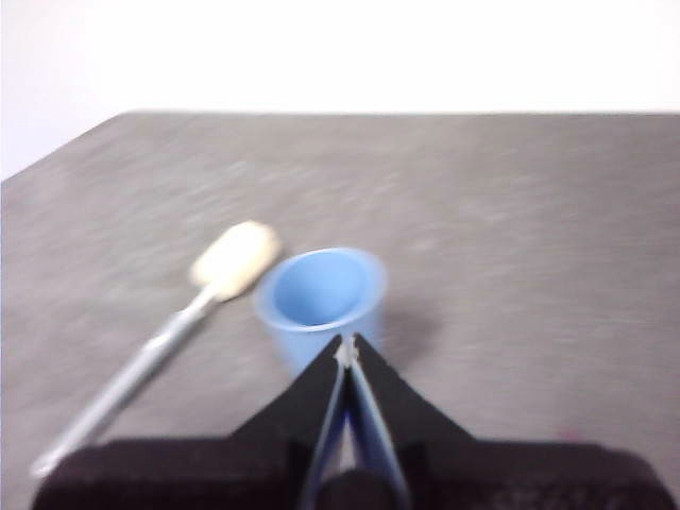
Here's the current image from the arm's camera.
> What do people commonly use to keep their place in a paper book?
A bookmark
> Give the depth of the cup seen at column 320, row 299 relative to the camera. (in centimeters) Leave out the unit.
36.3
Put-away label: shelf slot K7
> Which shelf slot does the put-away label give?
Slot K7
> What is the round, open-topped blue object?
It is a blue cup.
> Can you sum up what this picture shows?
A gripper reaches toward a blue cup on a grey-brown surface, with a long-handled, cream-headed utensil lying to the left.
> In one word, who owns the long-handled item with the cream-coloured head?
Unknown; the photo can't tell.
